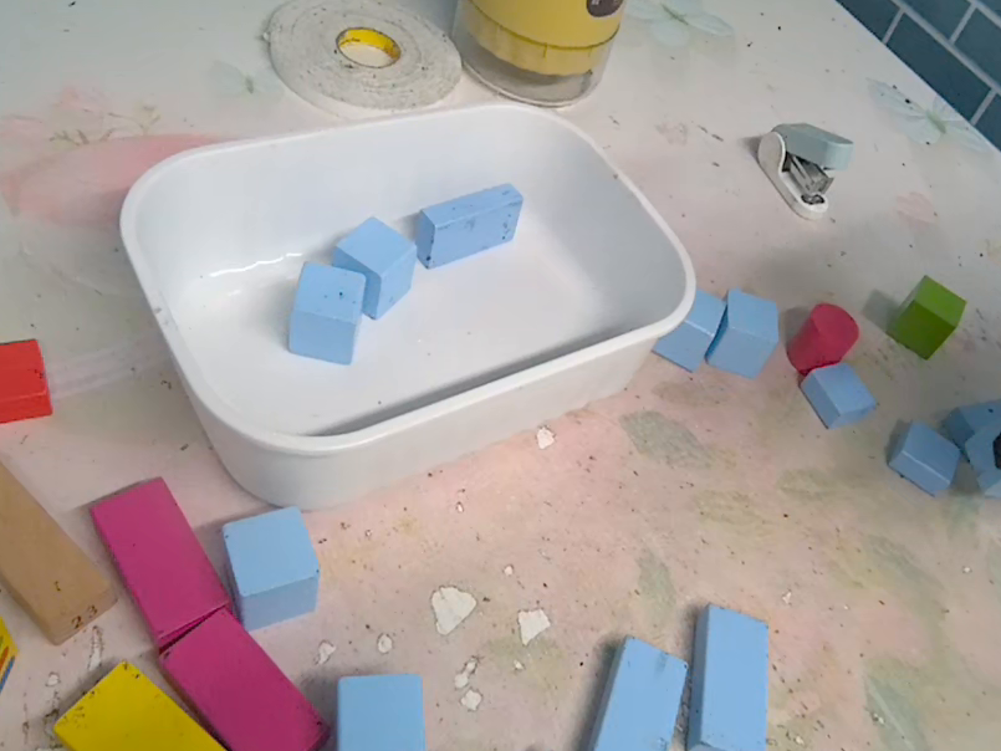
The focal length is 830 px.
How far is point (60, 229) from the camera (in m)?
0.404
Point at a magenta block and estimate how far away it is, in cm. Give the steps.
Location: (142, 524)
Opposite edges: (127, 490), (194, 626)
Apparent size = sqrt((194 - 127)^2 + (626 - 490)^2) = 152 px
Actual size ≈ 5.9 cm
Depth = focal length * actual size / apparent size = 830 * 5.9 / 152 = 32.2 cm
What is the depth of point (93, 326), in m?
0.378
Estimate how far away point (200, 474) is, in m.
0.351
